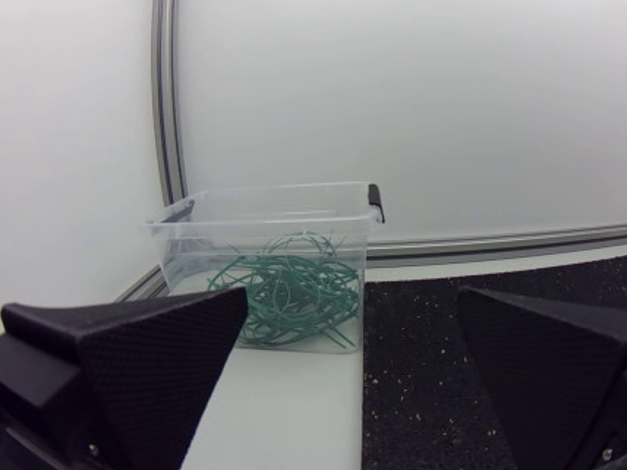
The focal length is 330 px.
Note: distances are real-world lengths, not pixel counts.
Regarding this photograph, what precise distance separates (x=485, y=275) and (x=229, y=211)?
428 millimetres

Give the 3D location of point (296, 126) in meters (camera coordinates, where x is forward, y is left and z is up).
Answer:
(0.583, 0.033, 0.196)

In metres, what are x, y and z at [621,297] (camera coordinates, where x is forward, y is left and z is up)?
(0.333, -0.457, -0.110)

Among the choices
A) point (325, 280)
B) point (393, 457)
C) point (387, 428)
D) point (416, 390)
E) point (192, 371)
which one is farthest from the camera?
point (325, 280)

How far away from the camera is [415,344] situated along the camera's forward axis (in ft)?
1.193

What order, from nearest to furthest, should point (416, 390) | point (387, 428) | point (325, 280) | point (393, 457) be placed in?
point (393, 457) < point (387, 428) < point (416, 390) < point (325, 280)

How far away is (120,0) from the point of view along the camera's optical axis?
0.400 metres

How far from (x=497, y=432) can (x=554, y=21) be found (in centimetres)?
70.6

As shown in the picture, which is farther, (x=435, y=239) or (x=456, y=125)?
(x=435, y=239)

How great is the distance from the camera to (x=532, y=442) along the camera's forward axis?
5.5 centimetres

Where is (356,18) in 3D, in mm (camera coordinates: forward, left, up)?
(497, -68, 384)

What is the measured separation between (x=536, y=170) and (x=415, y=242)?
291 mm

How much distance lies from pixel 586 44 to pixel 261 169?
0.733 metres

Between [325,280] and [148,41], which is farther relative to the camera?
[148,41]

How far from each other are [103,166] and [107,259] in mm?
147

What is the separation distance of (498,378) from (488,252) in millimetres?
570

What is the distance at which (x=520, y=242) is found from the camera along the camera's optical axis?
55.2 cm

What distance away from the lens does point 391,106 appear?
21.48 inches

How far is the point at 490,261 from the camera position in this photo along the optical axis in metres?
0.562

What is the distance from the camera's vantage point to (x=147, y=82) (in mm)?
534

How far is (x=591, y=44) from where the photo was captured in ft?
1.381

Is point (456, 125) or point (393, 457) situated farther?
point (456, 125)

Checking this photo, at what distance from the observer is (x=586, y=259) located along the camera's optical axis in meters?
0.495
